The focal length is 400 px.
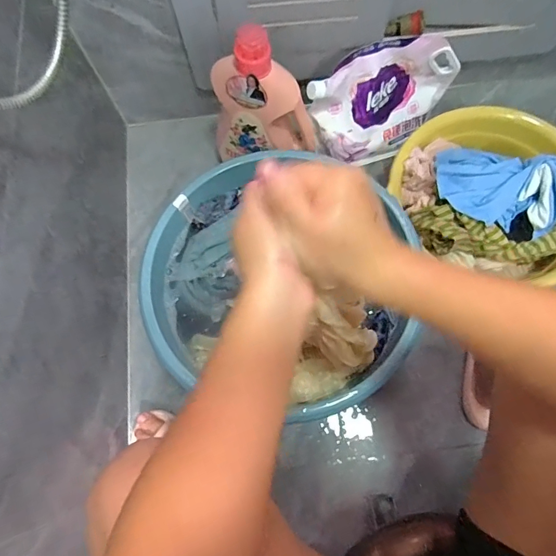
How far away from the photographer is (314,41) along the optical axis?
847 mm

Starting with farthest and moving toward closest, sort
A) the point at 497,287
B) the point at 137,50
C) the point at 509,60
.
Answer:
the point at 509,60 > the point at 137,50 > the point at 497,287

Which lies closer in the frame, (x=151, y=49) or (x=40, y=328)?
(x=40, y=328)

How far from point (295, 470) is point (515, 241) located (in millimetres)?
563

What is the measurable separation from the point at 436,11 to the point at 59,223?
35.98 inches

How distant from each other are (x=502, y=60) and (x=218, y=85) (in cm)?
67.3

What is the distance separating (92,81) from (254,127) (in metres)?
0.348

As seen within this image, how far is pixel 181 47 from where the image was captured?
808 mm

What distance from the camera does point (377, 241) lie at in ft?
0.958

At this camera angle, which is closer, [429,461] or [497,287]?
[497,287]

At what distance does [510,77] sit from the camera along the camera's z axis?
37.65 inches

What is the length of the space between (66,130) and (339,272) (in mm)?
601

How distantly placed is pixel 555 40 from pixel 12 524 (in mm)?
1258

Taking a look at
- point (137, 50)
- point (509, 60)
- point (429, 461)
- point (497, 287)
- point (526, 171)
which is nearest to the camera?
point (497, 287)

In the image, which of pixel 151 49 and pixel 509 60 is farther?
pixel 509 60

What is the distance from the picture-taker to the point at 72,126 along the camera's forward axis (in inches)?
27.83

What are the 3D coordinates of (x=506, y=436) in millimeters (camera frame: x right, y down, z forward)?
(214, 149, 365)

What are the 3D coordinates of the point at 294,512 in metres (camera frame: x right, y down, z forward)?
(0.030, 0.419, 0.701)

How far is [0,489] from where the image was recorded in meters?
0.421

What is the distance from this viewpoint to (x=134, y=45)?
31.71 inches

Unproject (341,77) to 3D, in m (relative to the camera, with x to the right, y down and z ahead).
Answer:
(0.115, -0.356, 0.734)

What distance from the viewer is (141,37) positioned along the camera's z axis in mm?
790

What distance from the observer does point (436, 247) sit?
69.3 centimetres
